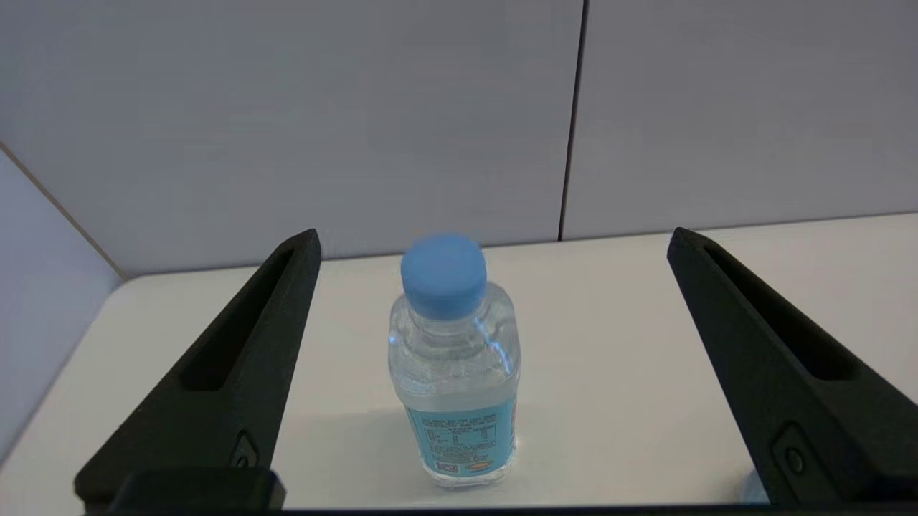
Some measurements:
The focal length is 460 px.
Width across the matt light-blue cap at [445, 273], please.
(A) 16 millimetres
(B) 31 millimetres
B
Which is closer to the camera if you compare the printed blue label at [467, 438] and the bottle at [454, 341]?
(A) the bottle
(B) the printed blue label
A
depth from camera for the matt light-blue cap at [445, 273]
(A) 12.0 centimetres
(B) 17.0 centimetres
B
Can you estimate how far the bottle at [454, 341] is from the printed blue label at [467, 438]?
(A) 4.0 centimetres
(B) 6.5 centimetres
B
